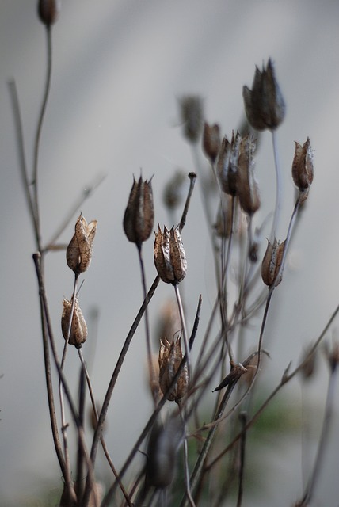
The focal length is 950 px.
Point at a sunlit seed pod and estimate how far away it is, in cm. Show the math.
Position in the image: (139, 212)
Endpoints: (138, 247), (142, 177)
Apparent size = √((142 − 138)² + (247 − 177)²) = 70 px
Actual size ≈ 1.8 cm
Depth = focal length × actual size / apparent size = 950 × 1.8 / 70 = 24.4 cm
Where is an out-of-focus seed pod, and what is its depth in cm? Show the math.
Position in the image: (247, 177)
Endpoints: (245, 136), (249, 215)
Apparent size = √((249 − 245)² + (215 − 136)²) = 79 px
Actual size ≈ 2.1 cm
Depth = focal length × actual size / apparent size = 950 × 2.1 / 79 = 25.3 cm
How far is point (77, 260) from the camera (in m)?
0.25
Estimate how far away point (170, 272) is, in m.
0.25
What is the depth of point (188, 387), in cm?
24.1
